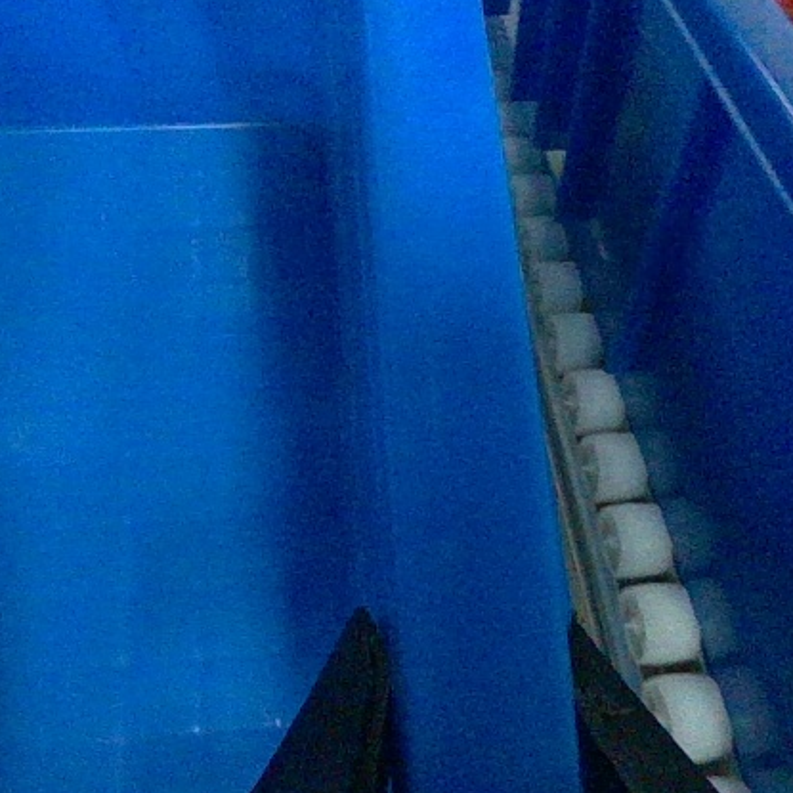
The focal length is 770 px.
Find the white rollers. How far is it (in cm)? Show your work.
Location: (642, 549)
Edge pixels: (630, 503), (642, 580)
Apparent span = sqrt((642 - 630)^2 + (580 - 503)^2) = 78 px
Physical span: about 3.1 cm
Distance = focal length * physical span / apparent span = 770 * 3.1 / 78 = 30.6 cm
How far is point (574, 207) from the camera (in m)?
0.34
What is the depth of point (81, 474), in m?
0.23
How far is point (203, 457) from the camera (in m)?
0.24
